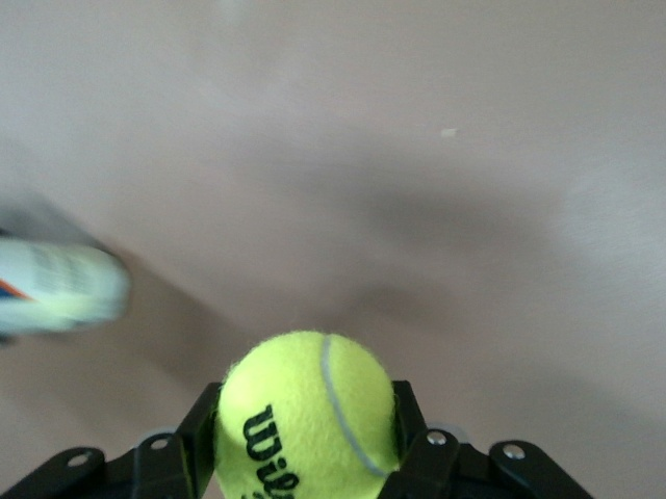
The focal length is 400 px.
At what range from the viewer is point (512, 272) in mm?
237

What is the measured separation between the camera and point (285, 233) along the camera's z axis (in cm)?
30.1

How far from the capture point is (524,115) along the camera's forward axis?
22.7cm

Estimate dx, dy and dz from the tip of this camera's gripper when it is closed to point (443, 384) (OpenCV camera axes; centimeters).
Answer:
(8.1, 2.6, 9.5)

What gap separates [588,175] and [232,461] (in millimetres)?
220

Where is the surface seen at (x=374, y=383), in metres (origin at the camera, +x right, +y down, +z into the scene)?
(0.012, 0.042, 0.128)

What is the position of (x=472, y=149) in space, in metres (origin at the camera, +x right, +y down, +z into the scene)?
(0.082, -0.061, 0.241)

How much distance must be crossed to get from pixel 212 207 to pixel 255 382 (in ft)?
0.76

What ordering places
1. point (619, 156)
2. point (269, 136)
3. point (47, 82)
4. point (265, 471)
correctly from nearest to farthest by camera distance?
point (265, 471) → point (619, 156) → point (269, 136) → point (47, 82)

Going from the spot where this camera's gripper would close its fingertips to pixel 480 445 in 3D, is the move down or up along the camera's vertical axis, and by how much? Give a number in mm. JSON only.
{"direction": "down", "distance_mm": 63}

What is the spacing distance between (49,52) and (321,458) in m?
0.48

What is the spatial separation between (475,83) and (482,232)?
0.09 meters

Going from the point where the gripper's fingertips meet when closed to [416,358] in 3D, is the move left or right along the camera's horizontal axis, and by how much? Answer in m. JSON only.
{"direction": "right", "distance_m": 0.064}

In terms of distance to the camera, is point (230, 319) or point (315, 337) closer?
point (315, 337)

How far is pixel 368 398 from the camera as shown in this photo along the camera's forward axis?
0.12 meters

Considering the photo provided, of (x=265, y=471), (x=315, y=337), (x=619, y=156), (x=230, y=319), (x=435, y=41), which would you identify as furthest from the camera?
(x=230, y=319)

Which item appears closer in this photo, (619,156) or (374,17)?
(619,156)

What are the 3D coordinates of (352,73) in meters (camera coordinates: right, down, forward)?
(0.011, -0.120, 0.269)

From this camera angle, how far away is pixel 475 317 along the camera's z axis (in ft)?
0.81

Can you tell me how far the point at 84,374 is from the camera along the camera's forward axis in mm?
418

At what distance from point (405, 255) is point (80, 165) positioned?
0.34 m

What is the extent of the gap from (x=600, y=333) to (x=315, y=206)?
19.1 centimetres

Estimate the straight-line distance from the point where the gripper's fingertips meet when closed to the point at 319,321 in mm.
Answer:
131

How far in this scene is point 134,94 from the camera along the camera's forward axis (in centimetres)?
35.6

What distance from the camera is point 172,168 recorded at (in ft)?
1.13

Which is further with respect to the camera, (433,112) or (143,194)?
(143,194)

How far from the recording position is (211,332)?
13.33 inches
